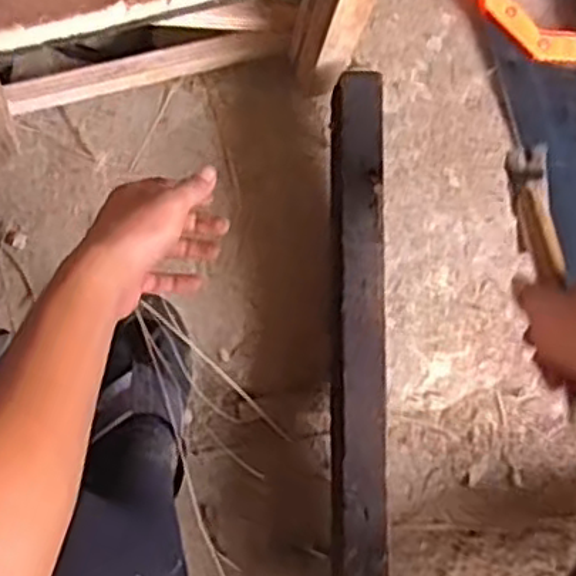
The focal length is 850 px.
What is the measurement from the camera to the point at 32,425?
38.5cm

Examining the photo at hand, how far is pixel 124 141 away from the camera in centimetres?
76.8

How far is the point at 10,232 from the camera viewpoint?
2.424 ft

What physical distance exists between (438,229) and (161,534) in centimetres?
35.9

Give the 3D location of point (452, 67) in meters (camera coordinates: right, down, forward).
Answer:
(0.153, -0.210, 0.825)

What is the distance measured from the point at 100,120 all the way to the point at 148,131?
47 millimetres

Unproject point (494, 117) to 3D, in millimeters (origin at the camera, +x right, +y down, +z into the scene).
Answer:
(188, -159, 815)

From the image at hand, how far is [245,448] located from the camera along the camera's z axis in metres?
0.755

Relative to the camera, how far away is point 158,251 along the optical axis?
1.727ft

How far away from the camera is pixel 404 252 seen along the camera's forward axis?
777mm

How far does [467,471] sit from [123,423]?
1.019 feet

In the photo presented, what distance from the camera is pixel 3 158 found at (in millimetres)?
691

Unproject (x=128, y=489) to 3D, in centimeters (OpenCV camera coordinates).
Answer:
(-12.7, 15.9, 66.2)

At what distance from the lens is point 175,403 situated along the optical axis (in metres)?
0.686

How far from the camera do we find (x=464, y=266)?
2.562ft

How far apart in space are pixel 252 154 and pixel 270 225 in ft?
0.226

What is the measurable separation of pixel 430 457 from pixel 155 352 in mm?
266

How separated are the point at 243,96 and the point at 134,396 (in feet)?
0.992
